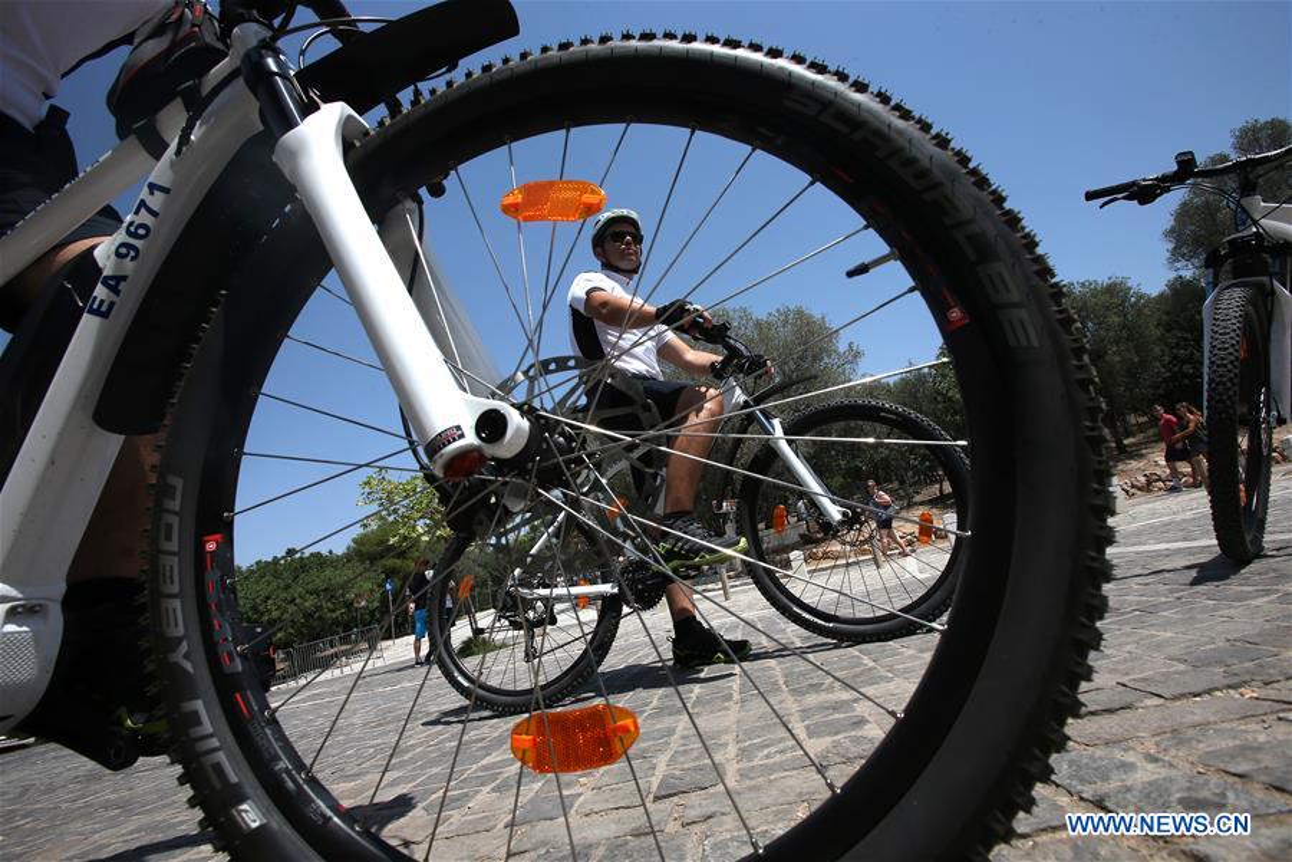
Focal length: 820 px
In this photo, does the spot at pixel (194, 451) lie less than 1 metre from the point the shot was taken from? True or false? Answer: False
Depth-wise, the bicycle frame seen at (778, 447) or the black cycling shoe seen at (695, 545): which comes first? Answer in a sentence. Answer: Of the bicycle frame seen at (778, 447) and the black cycling shoe seen at (695, 545), the one in front from the camera's view is the black cycling shoe.
Is the man riding bicycle seen at (672, 400) less than 4 metres from the camera? True or false? Answer: True
Give the depth of the spot at pixel (94, 698) relative to the camera. Give it in m. No need to be exact. Answer in a sentence. Answer: The distance from the camera to the spot at pixel (94, 698) is 1.6 metres.
What's the front-to-back distance from the spot at pixel (3, 130) to the spot at pixel (1269, 319), relative to the camera in m? No need to be exact. Answer in a sentence. Answer: How much farther the spot at pixel (1269, 319) is than the spot at pixel (3, 130) from the camera: 1.1 metres.
Roughly how far is the man riding bicycle seen at (672, 400) from the spot at pixel (194, 451) in the actual scene in m? No need to be exact. Answer in a sentence. Answer: Measured point to point, the man riding bicycle seen at (672, 400) and the spot at pixel (194, 451) are 1.5 metres apart.
